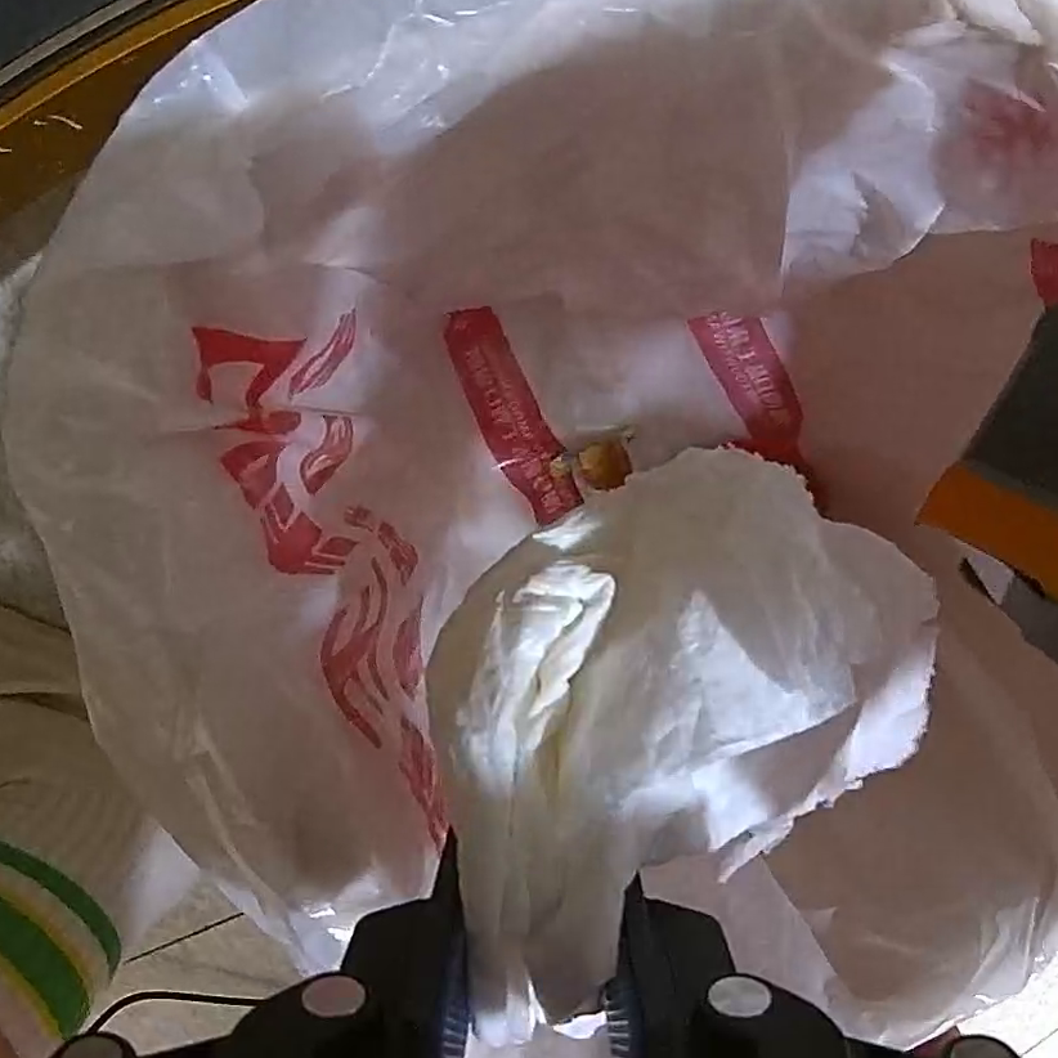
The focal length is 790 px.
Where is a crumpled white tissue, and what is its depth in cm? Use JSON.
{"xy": [672, 669], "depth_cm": 9.3}
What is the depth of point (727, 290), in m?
0.225
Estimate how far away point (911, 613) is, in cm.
10.9
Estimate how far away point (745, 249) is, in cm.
19.8
